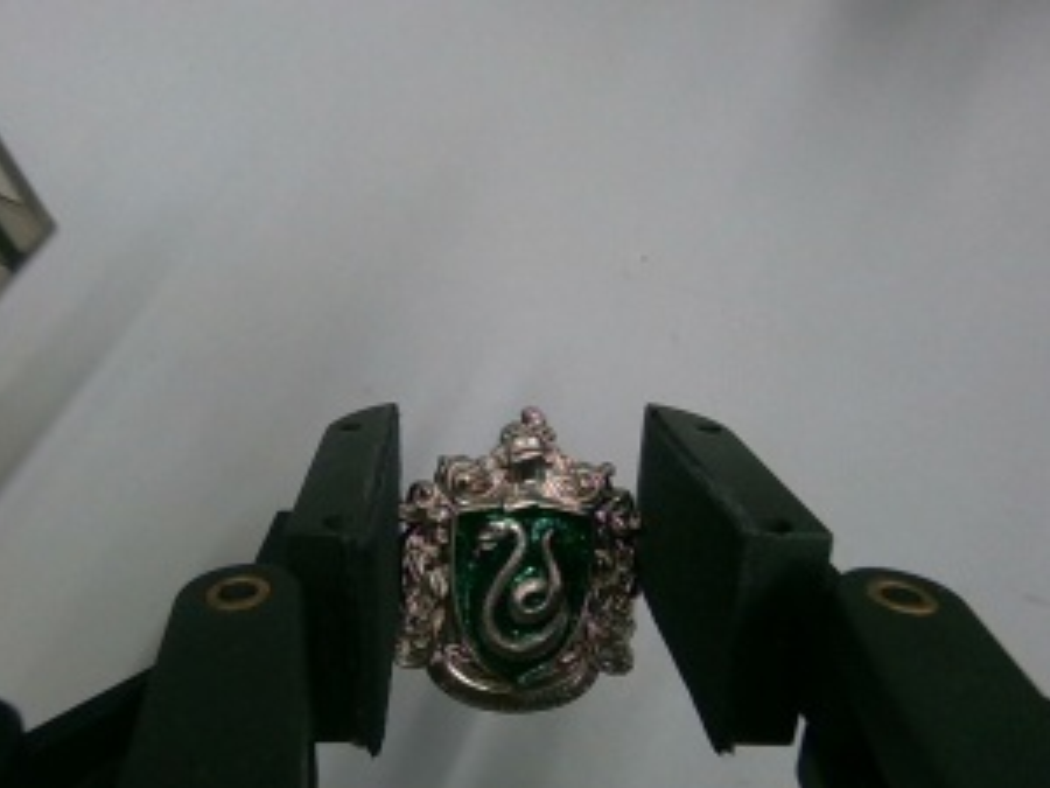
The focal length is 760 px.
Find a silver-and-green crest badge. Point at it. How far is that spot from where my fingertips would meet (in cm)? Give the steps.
Where the fingertips would meet: pixel (520, 471), depth: about 11.4 cm
Silver-and-green crest badge: pixel (519, 537), depth: about 8.5 cm
Forward = object depth - fingertip depth = 8.5 - 11.4 = -2.9 cm
Right of the fingertips: about -0.2 cm
Down from the fingertips: about 0.6 cm
Total distance = sqrt(forward^2 + right^2 + down^2) = sqrt((-2.9)^2 + (-0.2)^2 + 0.6^2) = 3.0 cm
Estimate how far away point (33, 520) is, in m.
0.149
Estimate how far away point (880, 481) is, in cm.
16.3
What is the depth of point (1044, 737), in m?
0.052
